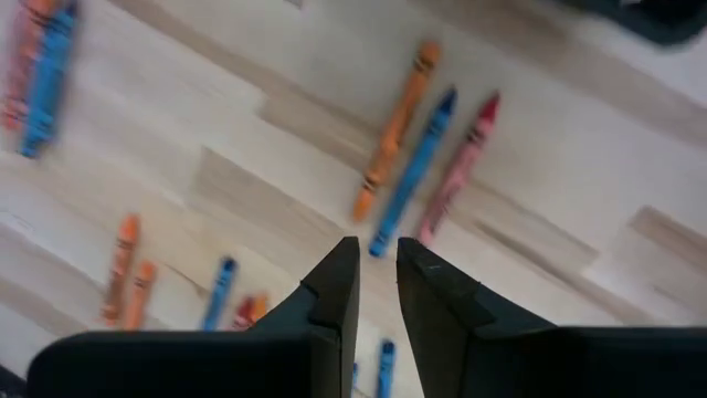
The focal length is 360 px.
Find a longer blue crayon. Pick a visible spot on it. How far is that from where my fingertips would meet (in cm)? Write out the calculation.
Where the fingertips would meet: at (386, 256), depth ≈ 10.9 cm
Longer blue crayon: at (438, 125), depth ≈ 16.7 cm
Ahead = object depth - fingertip depth = 16.7 - 10.9 = 5.8 cm
Right of the fingertips ≈ 3.0 cm
Down from the fingertips ≈ -5.1 cm
Straight-line distance = sqrt(ahead^2 + right^2 + down^2) = sqrt(5.8^2 + 3.0^2 + (-5.1)^2) = 8.3 cm
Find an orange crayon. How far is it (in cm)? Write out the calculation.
Location: (428, 54)
Edges: (356, 220), (434, 43)
Apparent span = sqrt((434 - 356)^2 + (220 - 43)^2) = 193 px
Physical span ≈ 9.3 cm
Depth = focal length * physical span / apparent span = 360 * 9.3 / 193 = 17.3 cm
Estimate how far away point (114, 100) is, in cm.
20.9
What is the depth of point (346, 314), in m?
0.07
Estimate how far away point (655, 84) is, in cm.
14.7
